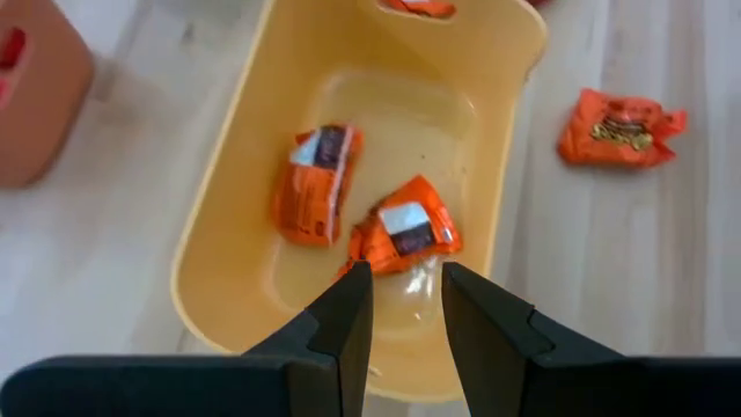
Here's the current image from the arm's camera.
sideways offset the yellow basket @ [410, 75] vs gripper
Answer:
1.4 centimetres to the right
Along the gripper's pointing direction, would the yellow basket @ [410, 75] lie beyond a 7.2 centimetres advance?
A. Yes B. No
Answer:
A
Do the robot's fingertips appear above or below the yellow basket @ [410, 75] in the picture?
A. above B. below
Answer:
B
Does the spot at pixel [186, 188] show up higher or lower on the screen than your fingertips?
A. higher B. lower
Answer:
A
